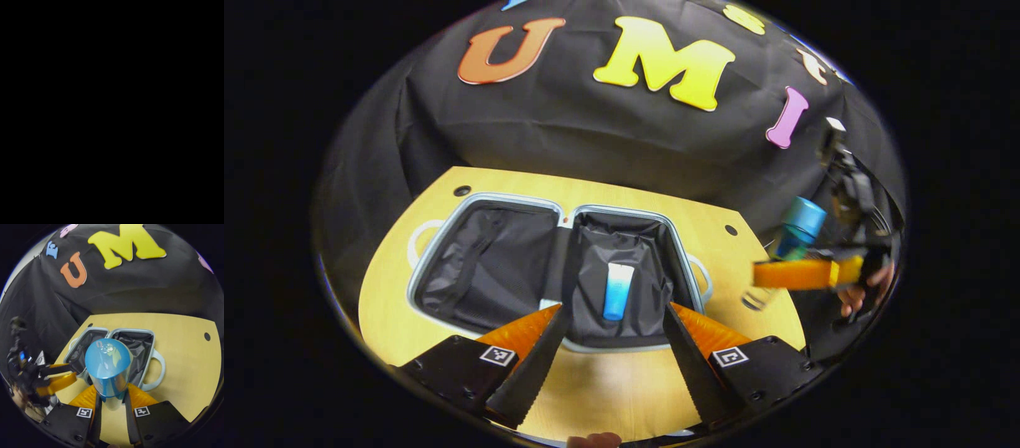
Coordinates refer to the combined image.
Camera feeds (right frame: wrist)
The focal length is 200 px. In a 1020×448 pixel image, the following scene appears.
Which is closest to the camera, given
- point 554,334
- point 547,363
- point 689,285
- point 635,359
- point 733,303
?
point 547,363

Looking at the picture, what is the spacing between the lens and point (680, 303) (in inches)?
12.10

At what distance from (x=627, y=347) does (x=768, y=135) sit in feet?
2.465

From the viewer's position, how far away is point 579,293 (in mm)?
303

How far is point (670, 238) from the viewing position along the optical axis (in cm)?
40.2

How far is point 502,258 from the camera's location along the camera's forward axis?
10.92 inches

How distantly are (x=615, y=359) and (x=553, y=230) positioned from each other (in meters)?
0.271

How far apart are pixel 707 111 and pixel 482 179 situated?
678 mm

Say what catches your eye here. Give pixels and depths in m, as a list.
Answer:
- open suitcase (491, 201): 0.347 m
- blue tube (617, 290): 0.323 m

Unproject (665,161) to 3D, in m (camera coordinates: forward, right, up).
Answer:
(0.545, 0.130, 0.217)

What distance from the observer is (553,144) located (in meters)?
0.478

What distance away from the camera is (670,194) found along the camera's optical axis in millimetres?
636

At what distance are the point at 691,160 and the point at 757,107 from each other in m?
0.319

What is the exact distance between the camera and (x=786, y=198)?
0.605 m

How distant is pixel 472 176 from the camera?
45.4cm

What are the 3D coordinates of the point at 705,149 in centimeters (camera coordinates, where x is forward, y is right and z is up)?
(51.3, 25.4, 26.3)

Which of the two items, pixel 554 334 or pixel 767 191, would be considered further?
pixel 767 191

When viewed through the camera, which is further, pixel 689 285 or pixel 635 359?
pixel 689 285
